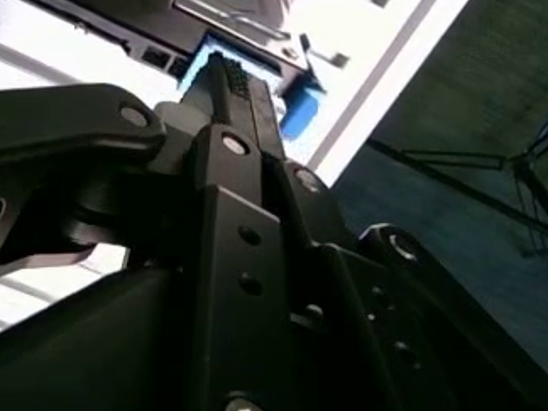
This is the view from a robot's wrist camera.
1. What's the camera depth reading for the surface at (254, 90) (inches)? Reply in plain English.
The depth is 6.0 inches.
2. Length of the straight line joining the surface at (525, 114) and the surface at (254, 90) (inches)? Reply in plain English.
About 50.9 inches apart.
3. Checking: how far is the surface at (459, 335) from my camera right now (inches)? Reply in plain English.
About 4.3 inches.
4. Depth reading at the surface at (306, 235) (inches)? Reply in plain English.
That's 4.3 inches.
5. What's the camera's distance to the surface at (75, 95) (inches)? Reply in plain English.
Maybe 4.2 inches.
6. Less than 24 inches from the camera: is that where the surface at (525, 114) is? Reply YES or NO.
NO.
